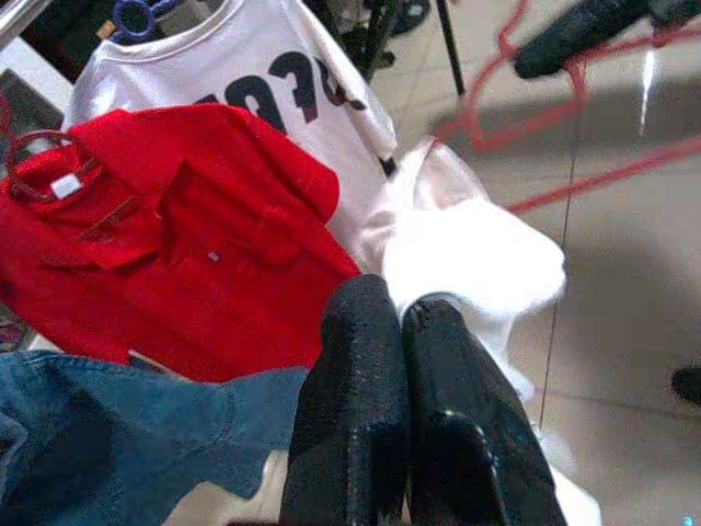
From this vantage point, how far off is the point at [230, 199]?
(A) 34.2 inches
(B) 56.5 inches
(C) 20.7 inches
(C) 20.7 inches
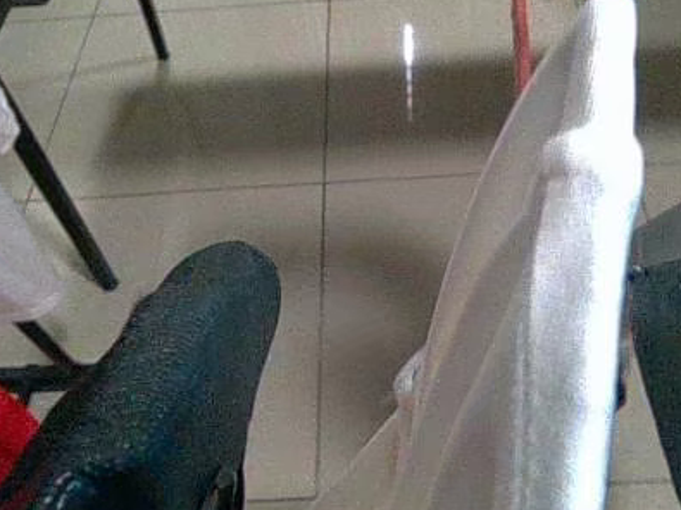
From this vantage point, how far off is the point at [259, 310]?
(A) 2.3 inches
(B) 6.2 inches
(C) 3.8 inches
(C) 3.8 inches
